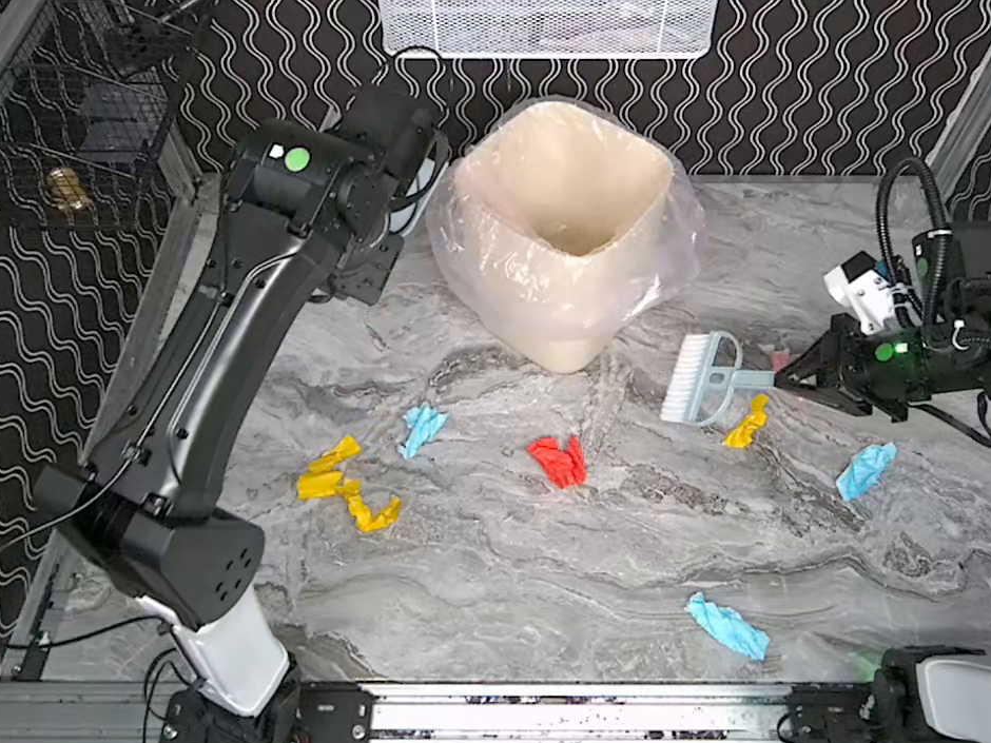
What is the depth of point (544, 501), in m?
0.91
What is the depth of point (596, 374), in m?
1.01
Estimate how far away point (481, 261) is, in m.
0.83
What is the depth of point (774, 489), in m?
0.92
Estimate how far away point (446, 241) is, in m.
0.88
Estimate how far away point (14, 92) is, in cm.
78.9
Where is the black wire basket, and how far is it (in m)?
(72, 112), 0.945 m
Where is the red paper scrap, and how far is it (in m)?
(564, 464), 0.913 m
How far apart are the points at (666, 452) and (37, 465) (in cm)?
73.1
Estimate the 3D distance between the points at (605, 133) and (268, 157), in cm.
52.0
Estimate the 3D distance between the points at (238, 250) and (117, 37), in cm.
64.0
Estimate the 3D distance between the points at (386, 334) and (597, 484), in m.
0.34
